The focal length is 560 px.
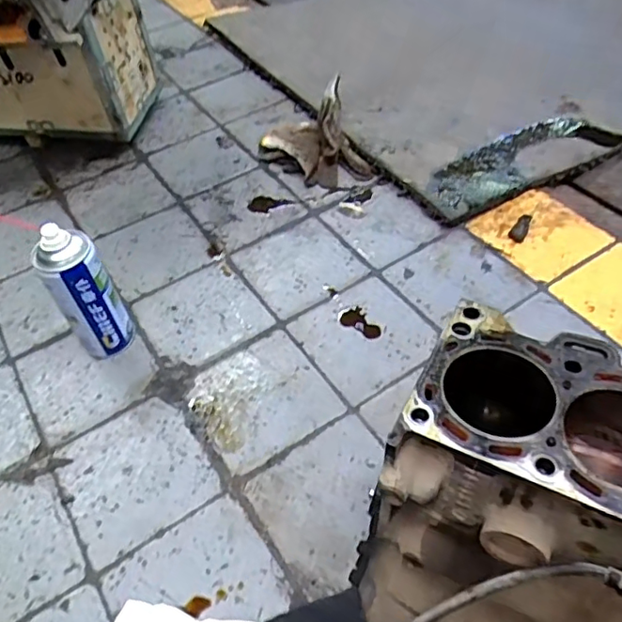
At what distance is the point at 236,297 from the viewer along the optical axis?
76.1cm

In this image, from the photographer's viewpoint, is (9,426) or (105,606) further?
(9,426)

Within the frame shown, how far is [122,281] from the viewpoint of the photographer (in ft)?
2.616

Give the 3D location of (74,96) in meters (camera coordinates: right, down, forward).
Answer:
(-0.389, -0.354, 0.925)

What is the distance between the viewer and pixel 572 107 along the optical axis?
1.016 meters

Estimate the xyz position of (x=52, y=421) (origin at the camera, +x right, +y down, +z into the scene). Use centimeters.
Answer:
(-30.1, 12.8, 65.2)

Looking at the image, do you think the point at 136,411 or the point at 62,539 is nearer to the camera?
the point at 62,539

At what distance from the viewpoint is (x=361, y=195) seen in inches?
34.98

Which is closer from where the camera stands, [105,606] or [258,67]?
[105,606]

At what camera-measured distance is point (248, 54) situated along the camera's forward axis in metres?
1.180

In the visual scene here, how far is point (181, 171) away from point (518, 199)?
548 mm

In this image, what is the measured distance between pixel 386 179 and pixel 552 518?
649 mm

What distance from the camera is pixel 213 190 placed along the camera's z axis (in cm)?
92.2

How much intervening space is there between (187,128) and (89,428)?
61.3 cm

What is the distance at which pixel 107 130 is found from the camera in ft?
3.173

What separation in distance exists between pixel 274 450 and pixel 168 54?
0.990 metres

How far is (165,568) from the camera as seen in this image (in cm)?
54.1

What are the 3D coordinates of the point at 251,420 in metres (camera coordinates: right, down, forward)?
(-0.068, 0.125, 0.639)

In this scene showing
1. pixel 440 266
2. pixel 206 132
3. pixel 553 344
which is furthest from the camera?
pixel 206 132

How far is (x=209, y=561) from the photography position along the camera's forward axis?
542 millimetres

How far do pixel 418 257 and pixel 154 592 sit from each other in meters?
0.526

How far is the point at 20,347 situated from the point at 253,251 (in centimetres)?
33.3

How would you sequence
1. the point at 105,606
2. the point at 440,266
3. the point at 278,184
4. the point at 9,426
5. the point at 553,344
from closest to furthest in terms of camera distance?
the point at 553,344
the point at 105,606
the point at 9,426
the point at 440,266
the point at 278,184
